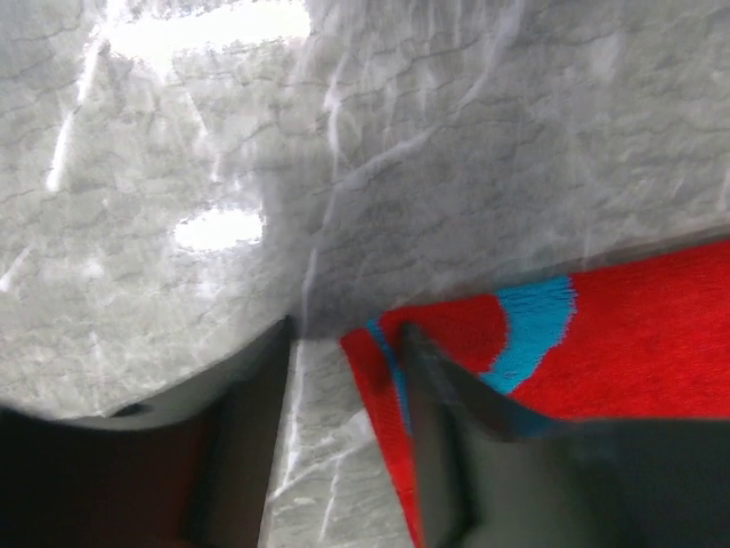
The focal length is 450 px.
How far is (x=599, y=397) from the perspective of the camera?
159mm

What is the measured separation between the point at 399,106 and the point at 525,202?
46 millimetres

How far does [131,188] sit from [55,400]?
96mm

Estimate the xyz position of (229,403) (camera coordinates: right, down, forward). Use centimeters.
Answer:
(-2.5, 2.4, 8.4)

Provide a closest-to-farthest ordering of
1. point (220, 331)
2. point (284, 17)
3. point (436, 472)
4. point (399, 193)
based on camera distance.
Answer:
1. point (436, 472)
2. point (284, 17)
3. point (399, 193)
4. point (220, 331)

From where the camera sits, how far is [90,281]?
0.470ft

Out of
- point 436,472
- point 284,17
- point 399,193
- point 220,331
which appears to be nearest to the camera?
point 436,472

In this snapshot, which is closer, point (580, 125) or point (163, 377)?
point (580, 125)

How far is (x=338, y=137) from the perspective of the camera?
12.2cm

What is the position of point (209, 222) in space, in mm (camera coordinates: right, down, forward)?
(-46, -16, 134)

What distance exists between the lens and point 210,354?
6.20 inches

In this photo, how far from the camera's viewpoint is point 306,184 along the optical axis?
0.129 m

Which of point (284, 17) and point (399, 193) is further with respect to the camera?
point (399, 193)

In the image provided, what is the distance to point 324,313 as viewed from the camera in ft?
0.490

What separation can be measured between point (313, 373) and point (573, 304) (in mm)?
91

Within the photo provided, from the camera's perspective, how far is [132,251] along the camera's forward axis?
0.453 ft

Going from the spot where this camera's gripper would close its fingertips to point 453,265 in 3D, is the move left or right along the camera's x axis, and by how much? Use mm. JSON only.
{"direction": "right", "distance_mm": 34}

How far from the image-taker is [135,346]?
156 millimetres

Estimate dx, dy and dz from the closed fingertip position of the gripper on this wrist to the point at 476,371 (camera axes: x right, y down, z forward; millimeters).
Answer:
(44, 14, 1)

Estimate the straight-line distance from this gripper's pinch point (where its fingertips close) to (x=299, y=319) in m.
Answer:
0.016

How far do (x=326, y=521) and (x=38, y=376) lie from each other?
5.28 inches

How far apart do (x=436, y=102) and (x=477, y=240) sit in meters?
0.043

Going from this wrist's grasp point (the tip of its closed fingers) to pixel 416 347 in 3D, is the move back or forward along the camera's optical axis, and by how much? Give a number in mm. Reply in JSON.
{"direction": "back", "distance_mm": 32}

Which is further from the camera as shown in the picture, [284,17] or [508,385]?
[508,385]

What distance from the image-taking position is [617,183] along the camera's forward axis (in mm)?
129

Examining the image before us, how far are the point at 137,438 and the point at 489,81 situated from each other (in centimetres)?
11.2

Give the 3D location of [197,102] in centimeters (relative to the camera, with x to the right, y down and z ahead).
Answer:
(-4.4, -4.6, 11.8)
